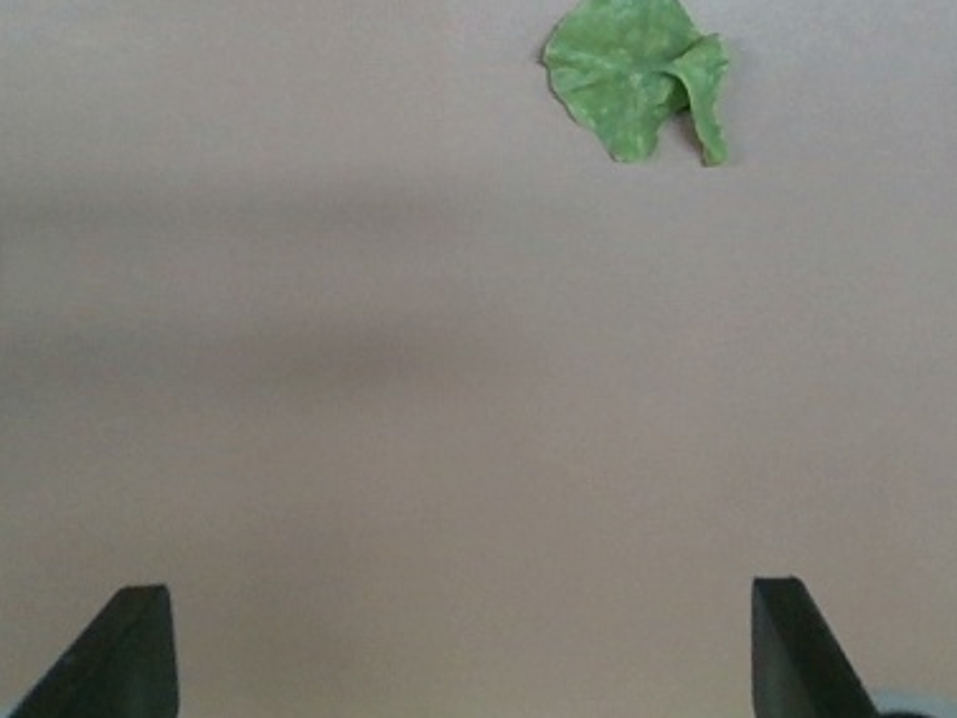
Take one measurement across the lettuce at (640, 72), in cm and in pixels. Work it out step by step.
Physical size ≈ 10.8 cm
Endpoints: (547, 72), (724, 72)
Apparent size = 724 − 547 = 177 px
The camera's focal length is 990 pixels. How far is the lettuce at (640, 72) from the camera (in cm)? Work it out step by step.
Depth = focal length × physical size / apparent size = 990 × 10.8 / 177 = 60.4 cm
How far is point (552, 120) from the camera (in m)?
0.615
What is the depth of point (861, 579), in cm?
66.6
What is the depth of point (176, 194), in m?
0.628
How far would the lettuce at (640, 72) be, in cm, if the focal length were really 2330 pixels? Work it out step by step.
Depth = focal length × physical size / apparent size = 2330 × 10.8 / 177 = 142.2 cm
